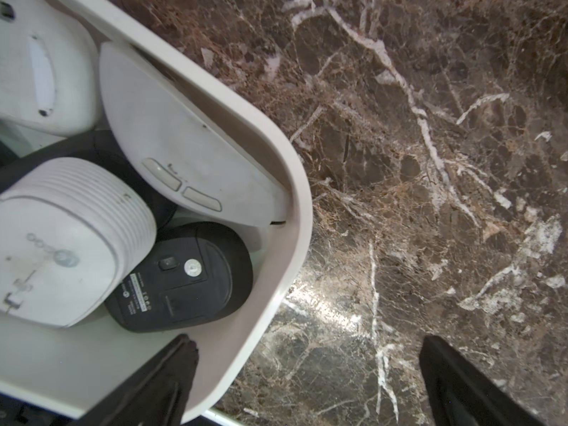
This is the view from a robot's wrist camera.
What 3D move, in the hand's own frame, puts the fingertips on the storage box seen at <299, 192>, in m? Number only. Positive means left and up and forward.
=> 0.004, 0.049, 0.034
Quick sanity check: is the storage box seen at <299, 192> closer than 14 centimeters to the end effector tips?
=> yes
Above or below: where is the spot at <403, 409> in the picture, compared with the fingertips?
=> below
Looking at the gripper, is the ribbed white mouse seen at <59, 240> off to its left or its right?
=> left
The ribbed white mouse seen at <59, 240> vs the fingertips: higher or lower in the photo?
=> higher
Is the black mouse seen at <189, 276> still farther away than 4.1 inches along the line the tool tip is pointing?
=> no
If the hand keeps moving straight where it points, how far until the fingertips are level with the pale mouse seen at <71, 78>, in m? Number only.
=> 0.065
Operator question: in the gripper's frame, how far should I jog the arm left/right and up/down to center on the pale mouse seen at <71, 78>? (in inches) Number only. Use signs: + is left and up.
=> 4.4, 3.6
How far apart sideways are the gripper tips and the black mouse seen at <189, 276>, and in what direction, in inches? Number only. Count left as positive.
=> 2.7
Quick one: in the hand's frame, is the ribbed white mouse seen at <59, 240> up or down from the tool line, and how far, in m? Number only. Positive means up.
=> 0.033
